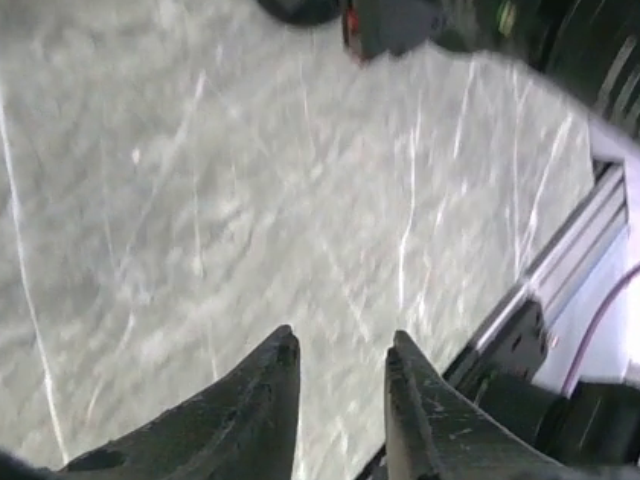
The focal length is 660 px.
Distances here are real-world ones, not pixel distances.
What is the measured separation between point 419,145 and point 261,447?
1.050 feet

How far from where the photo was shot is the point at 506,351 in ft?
1.68

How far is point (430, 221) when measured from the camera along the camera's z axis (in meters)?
0.42

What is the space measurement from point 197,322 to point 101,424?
0.06m

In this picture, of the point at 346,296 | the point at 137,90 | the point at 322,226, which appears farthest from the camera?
the point at 346,296

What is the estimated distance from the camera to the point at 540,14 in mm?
159

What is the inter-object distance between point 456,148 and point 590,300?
30.0 cm

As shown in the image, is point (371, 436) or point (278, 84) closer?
point (278, 84)

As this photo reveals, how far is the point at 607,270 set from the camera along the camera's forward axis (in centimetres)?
65.1

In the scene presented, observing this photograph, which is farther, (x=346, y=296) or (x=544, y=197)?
(x=544, y=197)

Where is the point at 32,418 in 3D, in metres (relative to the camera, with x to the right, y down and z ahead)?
(-0.111, 0.069, 0.260)

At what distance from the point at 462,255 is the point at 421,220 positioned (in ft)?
0.20

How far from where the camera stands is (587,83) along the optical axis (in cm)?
15.8

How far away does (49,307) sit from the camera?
0.844 feet

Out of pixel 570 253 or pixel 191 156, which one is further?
pixel 570 253

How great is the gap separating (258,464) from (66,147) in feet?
0.62

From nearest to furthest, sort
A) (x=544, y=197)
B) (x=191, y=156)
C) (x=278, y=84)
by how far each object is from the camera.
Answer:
1. (x=191, y=156)
2. (x=278, y=84)
3. (x=544, y=197)

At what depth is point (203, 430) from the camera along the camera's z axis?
0.09 meters

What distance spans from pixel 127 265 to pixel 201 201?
0.143ft

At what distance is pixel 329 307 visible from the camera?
0.37 m

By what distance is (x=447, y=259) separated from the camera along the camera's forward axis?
444mm

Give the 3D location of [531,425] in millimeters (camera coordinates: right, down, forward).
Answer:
(147, 129, 442)

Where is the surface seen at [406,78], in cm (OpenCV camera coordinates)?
(5.0, -9.3, 38.1)
